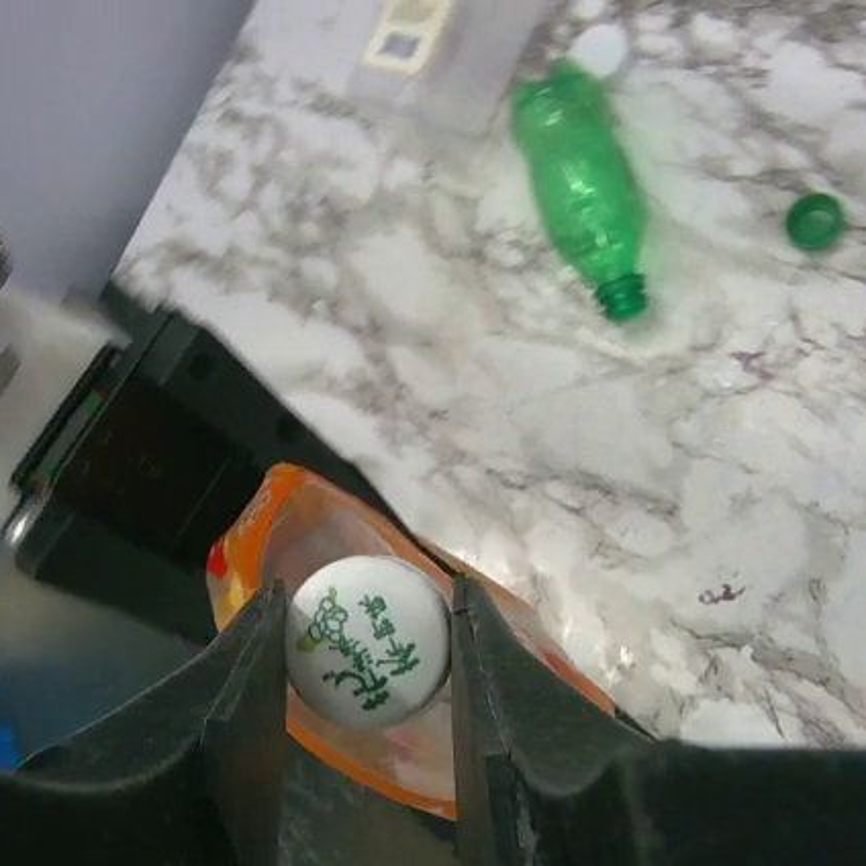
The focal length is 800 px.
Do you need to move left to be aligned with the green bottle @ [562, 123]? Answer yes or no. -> No.
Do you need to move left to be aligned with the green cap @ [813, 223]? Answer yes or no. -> No.
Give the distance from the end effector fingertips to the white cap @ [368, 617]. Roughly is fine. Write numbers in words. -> Two centimetres.
